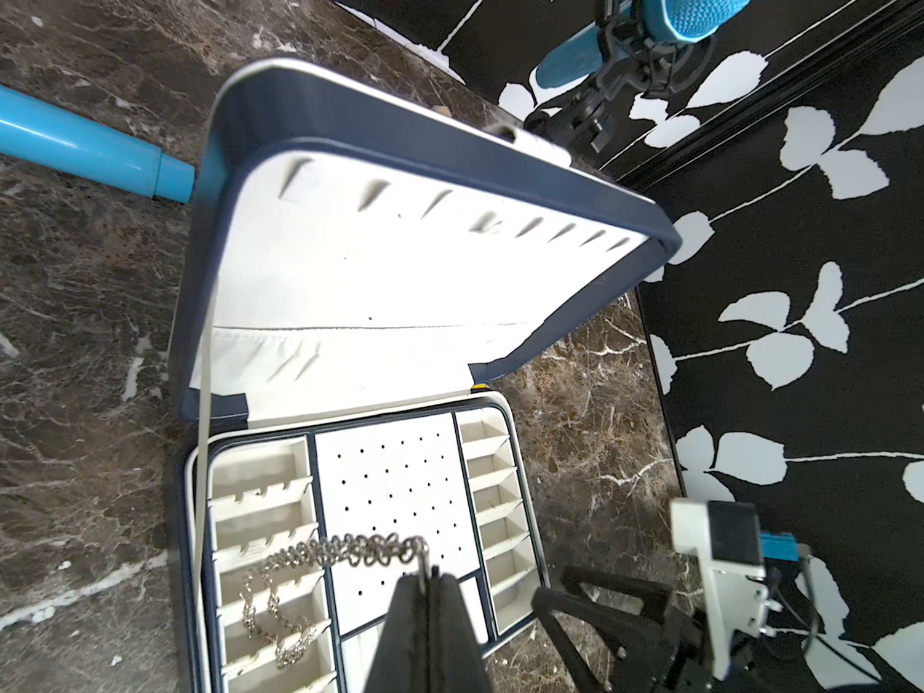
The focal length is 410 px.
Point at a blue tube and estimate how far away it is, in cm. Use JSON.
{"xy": [71, 136], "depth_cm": 23.9}
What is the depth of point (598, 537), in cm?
47.3
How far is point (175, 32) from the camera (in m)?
0.322
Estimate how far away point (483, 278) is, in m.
0.213
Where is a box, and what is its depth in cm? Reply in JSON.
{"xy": [403, 247], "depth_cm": 16.7}
